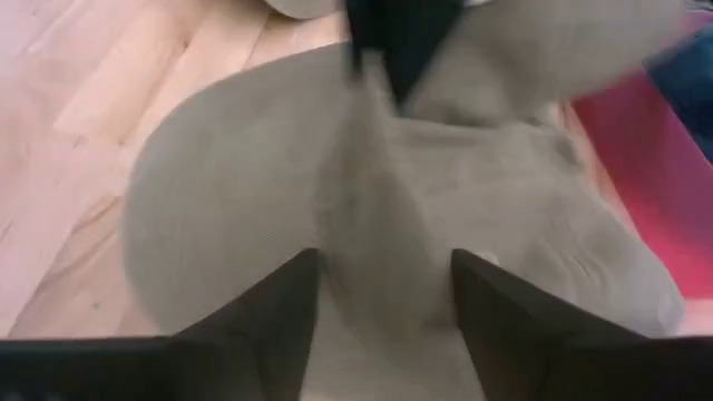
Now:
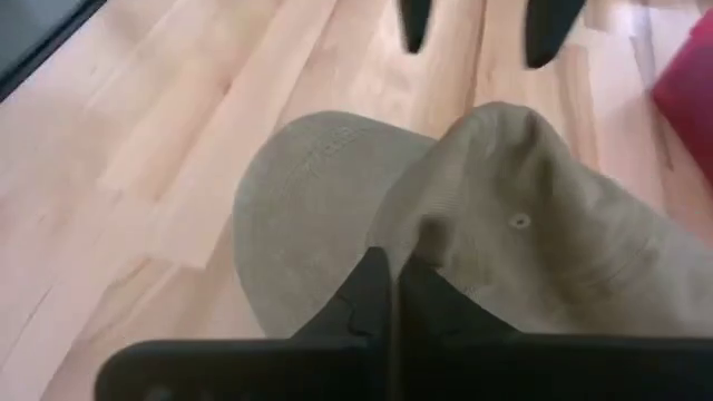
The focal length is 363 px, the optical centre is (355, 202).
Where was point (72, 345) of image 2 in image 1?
[43, 276]
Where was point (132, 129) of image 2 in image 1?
[88, 75]
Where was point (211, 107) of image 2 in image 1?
[171, 60]
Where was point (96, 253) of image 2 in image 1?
[60, 192]
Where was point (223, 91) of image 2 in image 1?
[183, 46]
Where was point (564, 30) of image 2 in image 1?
moved
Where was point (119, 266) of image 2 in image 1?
[86, 205]
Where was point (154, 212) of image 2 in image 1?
[119, 155]
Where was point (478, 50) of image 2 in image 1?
hidden
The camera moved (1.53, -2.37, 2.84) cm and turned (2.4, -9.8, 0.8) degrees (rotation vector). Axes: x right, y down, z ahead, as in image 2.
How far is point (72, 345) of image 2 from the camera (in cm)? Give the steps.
Match in image 1: (43, 276)
Lens distortion: small
Corrected for the turn = (43, 276) rotated by (-2.4, 9.8, -0.8) degrees = (137, 286)
Disparity in x = 137 - 72 = 65 px
Pixels from centre = 137 - 355 = -218 px
Depth = (focal length * move right - pixels from centre * move ahead) / disparity = (363 * 1.53 - (-218) * 2.84) / 65 = (555.39 - (-619.12)) / 65 = 1174.51 / 65 = 18.1 cm
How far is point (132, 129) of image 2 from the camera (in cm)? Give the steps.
Match in image 1: (88, 75)
Lens distortion: small
Corrected for the turn = (88, 75) rotated by (-2.4, 9.8, -0.8) degrees = (175, 106)
Disparity in x = 175 - 132 = 43 px
Pixels from centre = 175 - 355 = -180 px
Depth = (focal length * move right - pixels from centre * move ahead) / disparity = (363 * 1.53 - (-180) * 2.84) / 43 = (555.39 - (-511.2)) / 43 = 1066.59 / 43 = 24.8 cm
